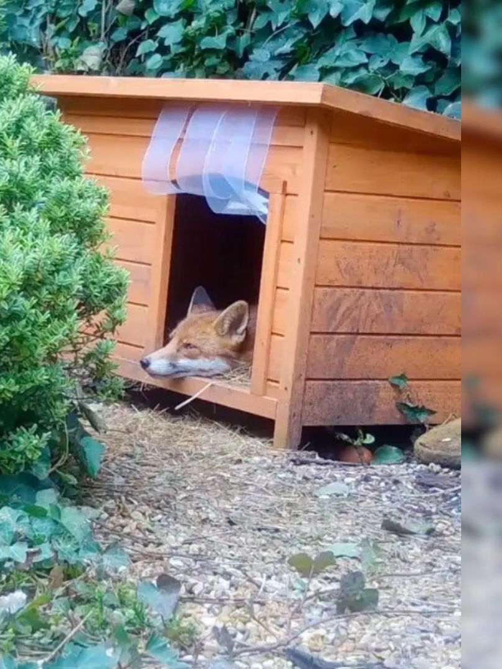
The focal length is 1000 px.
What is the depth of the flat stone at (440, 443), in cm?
377.1
